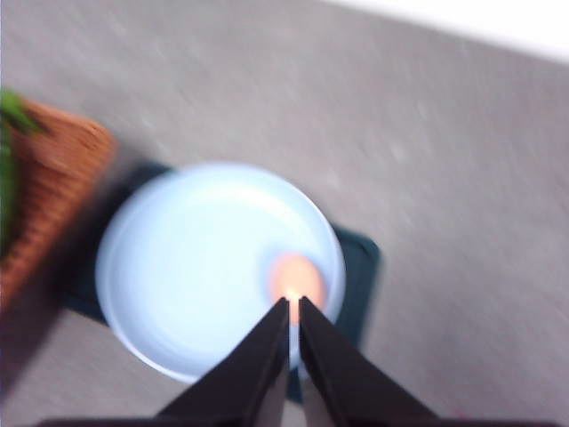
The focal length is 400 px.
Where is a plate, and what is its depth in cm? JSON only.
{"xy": [190, 248], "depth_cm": 37.4}
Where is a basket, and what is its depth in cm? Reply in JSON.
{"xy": [62, 159], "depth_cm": 40.0}
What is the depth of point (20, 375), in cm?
30.9
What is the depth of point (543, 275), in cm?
39.5
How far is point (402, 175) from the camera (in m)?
0.459
